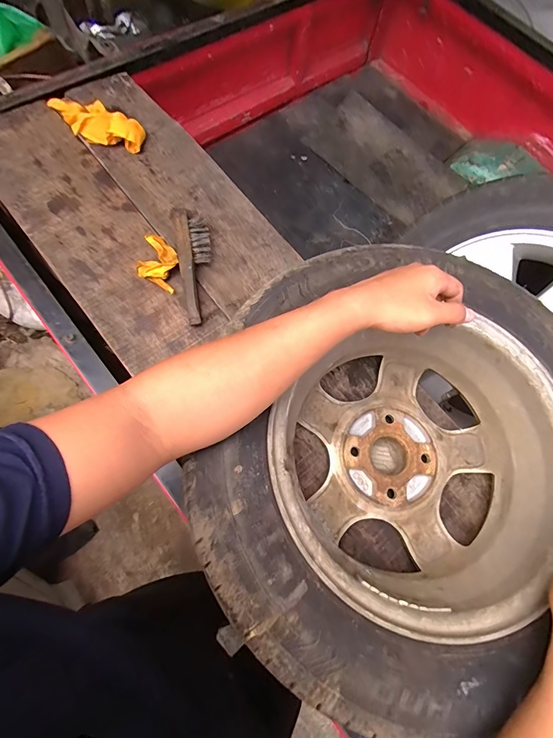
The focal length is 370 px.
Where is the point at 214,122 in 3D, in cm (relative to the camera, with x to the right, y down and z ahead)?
(-18.7, -74.5, 110.5)

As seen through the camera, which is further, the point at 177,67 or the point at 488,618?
the point at 177,67

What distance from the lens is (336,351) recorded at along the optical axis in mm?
470

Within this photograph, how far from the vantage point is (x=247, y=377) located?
12.48 inches

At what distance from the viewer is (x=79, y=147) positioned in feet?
2.10

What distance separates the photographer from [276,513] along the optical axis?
13.82 inches

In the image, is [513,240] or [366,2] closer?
[513,240]

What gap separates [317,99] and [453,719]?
1.48 meters

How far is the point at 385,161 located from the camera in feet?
3.75

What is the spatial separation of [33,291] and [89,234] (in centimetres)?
13.1

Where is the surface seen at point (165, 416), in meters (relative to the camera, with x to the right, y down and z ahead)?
(-0.093, 0.040, 0.305)

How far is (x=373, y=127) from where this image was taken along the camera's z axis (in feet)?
3.87

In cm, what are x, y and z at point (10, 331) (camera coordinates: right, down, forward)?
(-96.3, -13.6, 132.8)

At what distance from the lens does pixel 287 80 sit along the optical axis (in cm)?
115.3

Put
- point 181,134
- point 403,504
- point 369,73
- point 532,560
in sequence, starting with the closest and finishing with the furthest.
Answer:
point 532,560 → point 403,504 → point 181,134 → point 369,73

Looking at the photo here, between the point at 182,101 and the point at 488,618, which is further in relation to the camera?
the point at 182,101

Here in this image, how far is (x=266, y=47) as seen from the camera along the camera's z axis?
3.339ft

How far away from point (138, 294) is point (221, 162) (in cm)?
75.2

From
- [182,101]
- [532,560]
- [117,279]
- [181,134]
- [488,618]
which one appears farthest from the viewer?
[182,101]

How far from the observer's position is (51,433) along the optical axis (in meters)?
0.26

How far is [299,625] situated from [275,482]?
0.12m

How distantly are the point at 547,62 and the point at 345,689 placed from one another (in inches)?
58.89

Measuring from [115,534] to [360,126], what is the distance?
1.55 m
